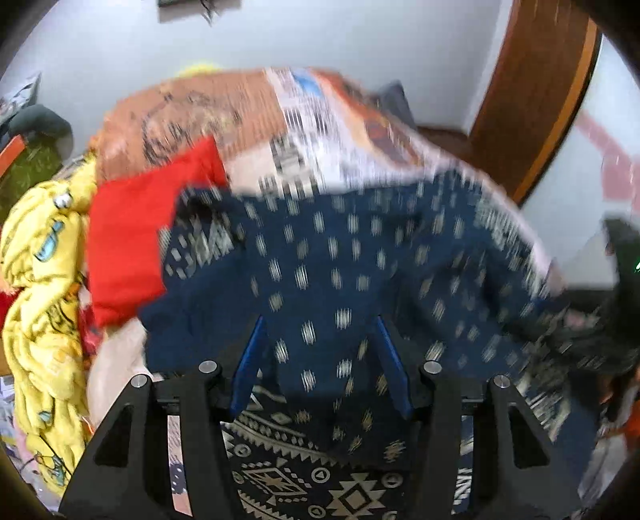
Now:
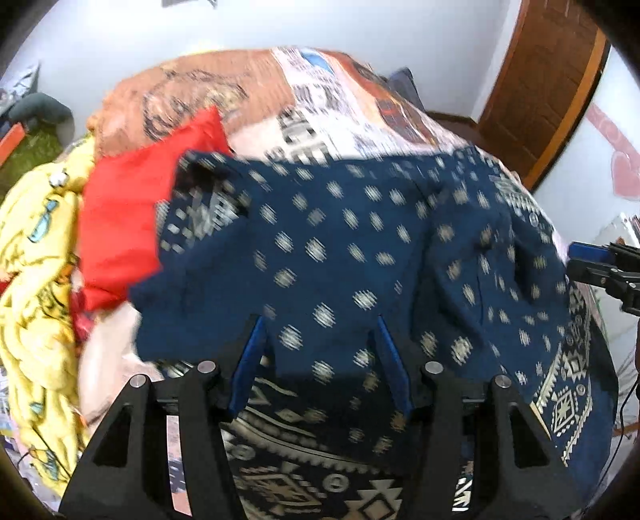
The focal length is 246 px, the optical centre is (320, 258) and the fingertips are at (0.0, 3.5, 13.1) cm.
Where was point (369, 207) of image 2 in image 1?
[351, 235]
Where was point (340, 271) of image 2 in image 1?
[323, 294]
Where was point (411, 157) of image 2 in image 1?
[392, 186]
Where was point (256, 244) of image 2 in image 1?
[251, 272]
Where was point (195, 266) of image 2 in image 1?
[197, 291]
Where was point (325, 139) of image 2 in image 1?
[314, 168]
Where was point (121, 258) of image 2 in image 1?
[126, 279]
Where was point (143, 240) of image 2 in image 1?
[147, 262]
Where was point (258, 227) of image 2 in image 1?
[252, 256]
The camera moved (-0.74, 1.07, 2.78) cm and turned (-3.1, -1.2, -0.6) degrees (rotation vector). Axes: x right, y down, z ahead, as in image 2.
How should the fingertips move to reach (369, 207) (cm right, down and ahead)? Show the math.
In image 1: (351, 235)
Lens distortion: too large to triangulate
Depth ≈ 17.9 cm
Right of the camera ≈ 3.7 cm
Down from the camera ≈ -3.8 cm
From the fingertips = (right, down, depth) − fingertips = (3.7, -3.8, 17.9) − (0.0, 3.5, 13.1) = (3.7, -7.3, 4.8) cm
Between the fingers? no
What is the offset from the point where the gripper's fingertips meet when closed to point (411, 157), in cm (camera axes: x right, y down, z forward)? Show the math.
In image 1: (392, 186)
Lens distortion: too large to triangulate
Depth ≈ 23.6 cm
Right of the camera ≈ 9.8 cm
Down from the camera ≈ -10.8 cm
From the fingertips = (right, down, depth) − fingertips = (9.8, -10.8, 23.6) − (0.0, 3.5, 13.1) = (9.8, -14.3, 10.5) cm
Between the fingers? no
